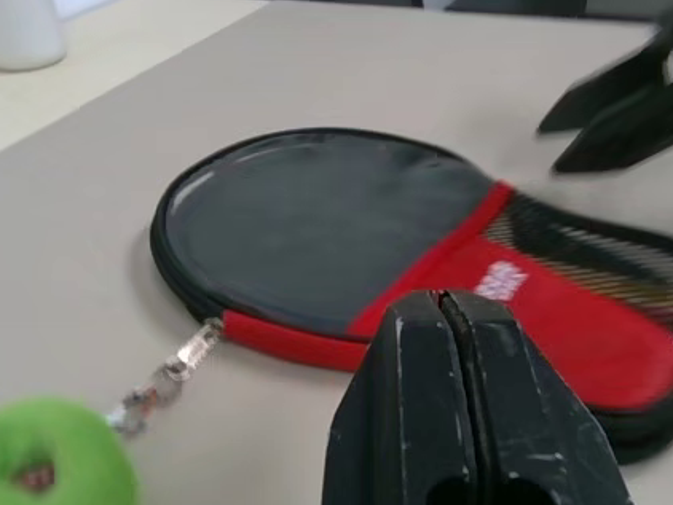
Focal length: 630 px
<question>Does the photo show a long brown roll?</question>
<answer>no</answer>
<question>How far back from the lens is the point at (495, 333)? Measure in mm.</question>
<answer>approximately 74mm</answer>
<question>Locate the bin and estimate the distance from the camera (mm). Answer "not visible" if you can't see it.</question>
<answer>not visible</answer>
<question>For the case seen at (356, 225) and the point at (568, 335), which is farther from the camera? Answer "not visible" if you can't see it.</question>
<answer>the case seen at (356, 225)</answer>
